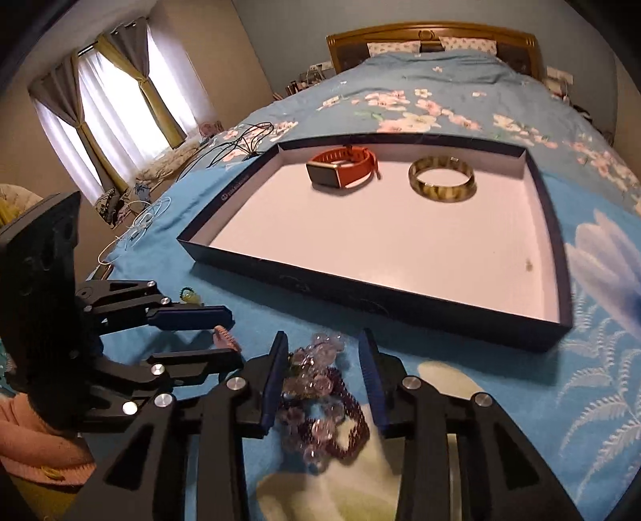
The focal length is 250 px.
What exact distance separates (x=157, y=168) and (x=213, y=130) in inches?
29.94

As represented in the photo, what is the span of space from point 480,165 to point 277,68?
2914 millimetres

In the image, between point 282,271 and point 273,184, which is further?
point 273,184

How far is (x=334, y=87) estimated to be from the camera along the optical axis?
1.008 meters

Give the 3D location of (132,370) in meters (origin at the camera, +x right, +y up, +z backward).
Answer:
(-0.098, -0.048, -0.092)

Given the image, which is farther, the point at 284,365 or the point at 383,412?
the point at 284,365

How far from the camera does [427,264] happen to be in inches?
5.76

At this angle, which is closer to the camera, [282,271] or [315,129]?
[282,271]

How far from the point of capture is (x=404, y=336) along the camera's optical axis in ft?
0.406

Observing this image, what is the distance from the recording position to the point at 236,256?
0.162m

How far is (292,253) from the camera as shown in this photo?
0.621ft

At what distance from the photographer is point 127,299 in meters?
0.138

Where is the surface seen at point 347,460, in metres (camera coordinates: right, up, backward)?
(0.012, -0.087, -0.093)

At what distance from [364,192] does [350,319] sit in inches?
4.88

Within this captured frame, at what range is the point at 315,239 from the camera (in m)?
0.191

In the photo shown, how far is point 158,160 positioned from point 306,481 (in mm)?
2550

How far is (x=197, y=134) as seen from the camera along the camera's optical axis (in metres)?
2.094
